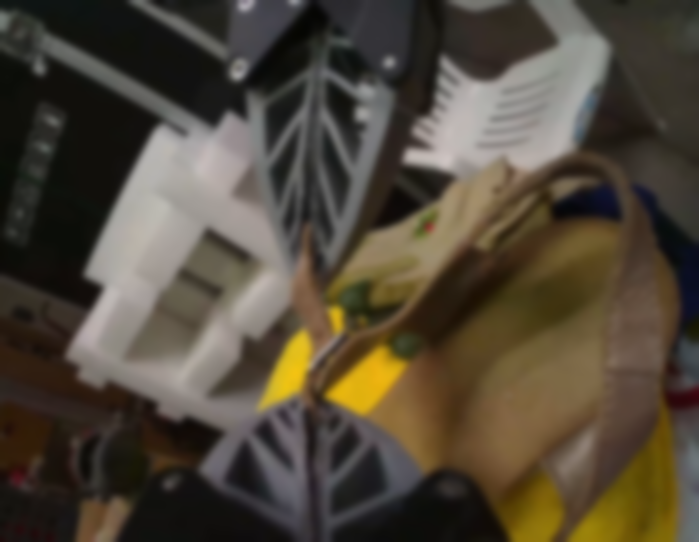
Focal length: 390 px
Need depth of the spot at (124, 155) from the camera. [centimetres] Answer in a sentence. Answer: Relative to the camera, the spot at (124, 155) sits at a depth of 101.6 cm.
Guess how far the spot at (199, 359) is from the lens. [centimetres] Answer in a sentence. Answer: The spot at (199, 359) appears at a camera distance of 104.0 cm.
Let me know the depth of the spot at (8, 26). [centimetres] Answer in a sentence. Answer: Looking through the camera, the spot at (8, 26) is about 74.0 cm away.
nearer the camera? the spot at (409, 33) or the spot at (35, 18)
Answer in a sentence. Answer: Between the spot at (409, 33) and the spot at (35, 18), the lens is nearest to the spot at (409, 33).
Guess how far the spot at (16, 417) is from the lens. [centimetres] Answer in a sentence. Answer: Seen from the camera, the spot at (16, 417) lies at a depth of 164.4 cm.
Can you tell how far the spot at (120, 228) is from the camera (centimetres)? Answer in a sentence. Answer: The spot at (120, 228) lies at roughly 101.2 cm from the camera.
